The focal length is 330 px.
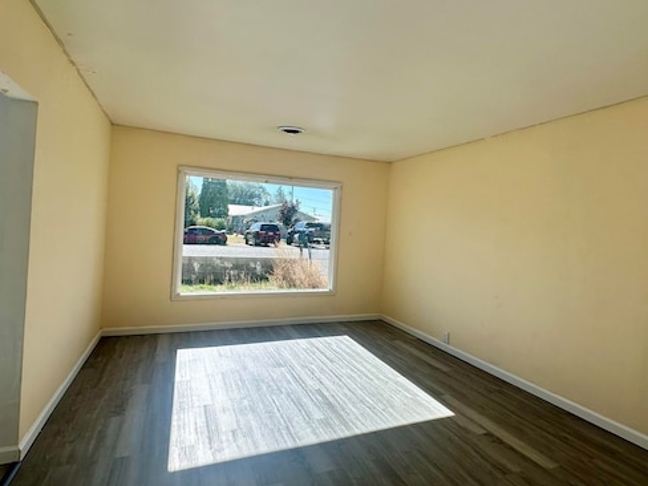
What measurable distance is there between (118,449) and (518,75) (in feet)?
10.8

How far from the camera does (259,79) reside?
2.24 meters

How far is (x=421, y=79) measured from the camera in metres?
2.17

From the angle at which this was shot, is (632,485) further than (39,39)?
Yes

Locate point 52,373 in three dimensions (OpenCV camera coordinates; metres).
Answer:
(-1.84, 0.88, 2.21)

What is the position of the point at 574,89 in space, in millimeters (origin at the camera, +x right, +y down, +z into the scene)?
(1672, -1037, 2271)

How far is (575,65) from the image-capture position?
1941mm

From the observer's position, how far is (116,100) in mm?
2747

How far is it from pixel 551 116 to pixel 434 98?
1.09m

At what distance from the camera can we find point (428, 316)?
13.8 ft

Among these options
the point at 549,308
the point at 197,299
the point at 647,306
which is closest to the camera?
the point at 647,306

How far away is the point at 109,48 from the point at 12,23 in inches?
22.6

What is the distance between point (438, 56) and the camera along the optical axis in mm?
1879

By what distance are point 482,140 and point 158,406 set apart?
381 cm

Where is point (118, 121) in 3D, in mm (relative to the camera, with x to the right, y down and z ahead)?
(-2182, -1296, 3380)

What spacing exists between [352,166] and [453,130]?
1.70m

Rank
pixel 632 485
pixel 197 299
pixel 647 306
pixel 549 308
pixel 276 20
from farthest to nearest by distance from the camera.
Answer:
pixel 197 299 → pixel 549 308 → pixel 647 306 → pixel 632 485 → pixel 276 20

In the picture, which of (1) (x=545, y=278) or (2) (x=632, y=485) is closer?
(2) (x=632, y=485)

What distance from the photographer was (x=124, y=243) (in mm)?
3651

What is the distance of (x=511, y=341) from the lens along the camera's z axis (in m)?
3.25

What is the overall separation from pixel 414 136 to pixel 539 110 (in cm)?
113

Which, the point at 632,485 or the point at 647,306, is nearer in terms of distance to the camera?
the point at 632,485

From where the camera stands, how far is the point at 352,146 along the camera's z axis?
4.09m
